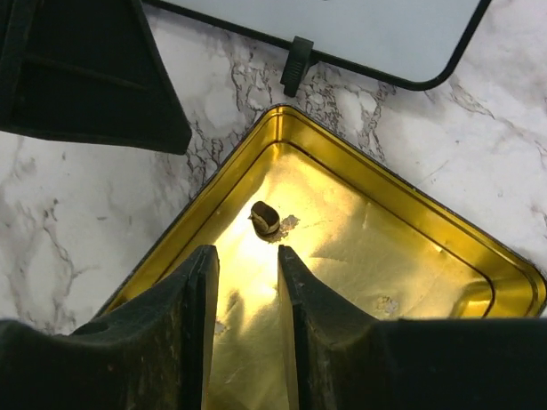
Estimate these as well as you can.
The nearer to the camera, of point (132, 14) and point (1, 161), is point (132, 14).
The nearer to the camera, of point (73, 116) and point (485, 114), is point (73, 116).
From point (73, 116) to point (249, 26) it is 163 millimetres.
The depth of point (208, 85) is 278 millimetres.
